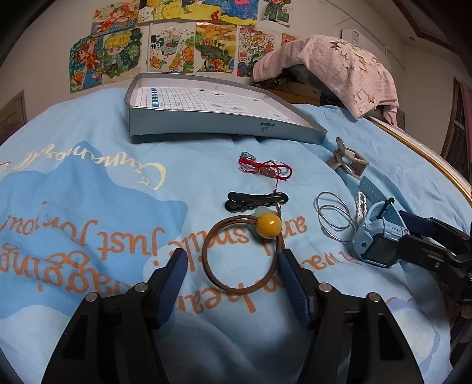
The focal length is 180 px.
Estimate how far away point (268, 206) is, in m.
0.150
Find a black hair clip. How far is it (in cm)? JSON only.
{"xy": [238, 201], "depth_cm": 14.2}
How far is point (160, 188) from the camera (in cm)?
14.8
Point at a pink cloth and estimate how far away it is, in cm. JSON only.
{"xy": [354, 75], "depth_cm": 37.4}
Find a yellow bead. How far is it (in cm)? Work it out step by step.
Position in the image: (269, 223)
Edges: (255, 225), (281, 225)
Size in the image = 281 - 255 = 26 px
Actual size: about 1.7 cm
Distance from the camera = focal length * actual size / size in the image = 180 * 1.7 / 26 = 11.8 cm
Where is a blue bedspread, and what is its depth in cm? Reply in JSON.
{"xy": [96, 209], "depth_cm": 10.4}
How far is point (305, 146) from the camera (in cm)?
28.4
